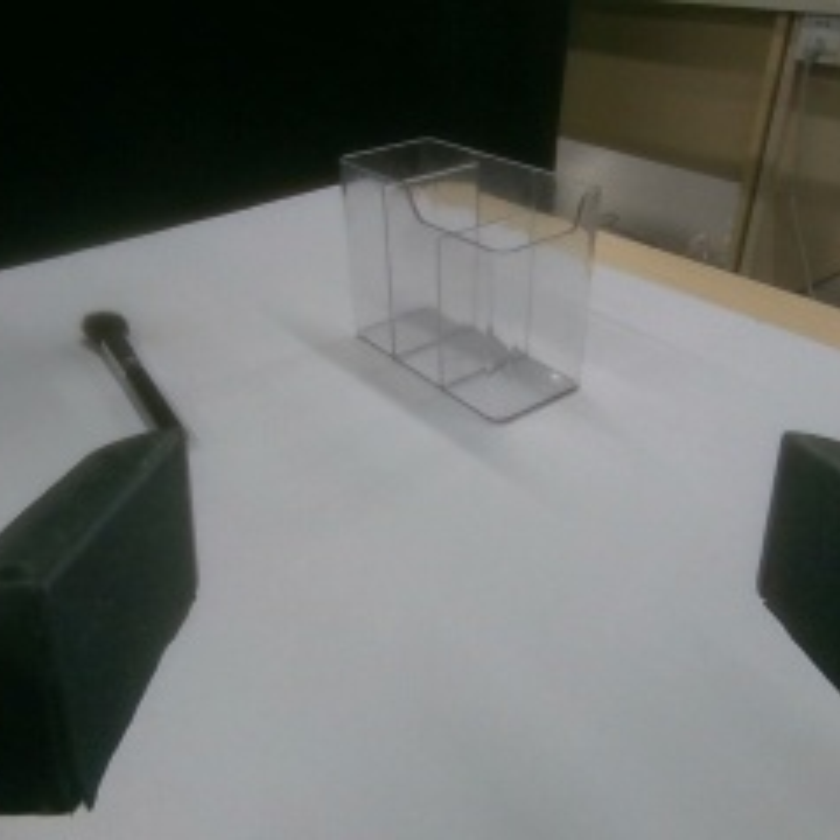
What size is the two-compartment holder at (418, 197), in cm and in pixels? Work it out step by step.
Physical span ≈ 12.4 cm
Opposite edges: (449, 393), (473, 152)
Span in the image = √((473 - 449)² + (393 - 152)²) = 242 px
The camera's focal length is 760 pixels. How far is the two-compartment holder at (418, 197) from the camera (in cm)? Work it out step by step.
Depth = focal length · physical span / span in the image = 760 · 12.4 / 242 = 38.9 cm
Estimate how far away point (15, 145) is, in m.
0.743
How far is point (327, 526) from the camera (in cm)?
30.7
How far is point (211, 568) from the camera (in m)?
0.290
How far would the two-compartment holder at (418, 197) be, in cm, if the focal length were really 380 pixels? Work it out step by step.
Depth = focal length · physical span / span in the image = 380 · 12.4 / 242 = 19.5 cm
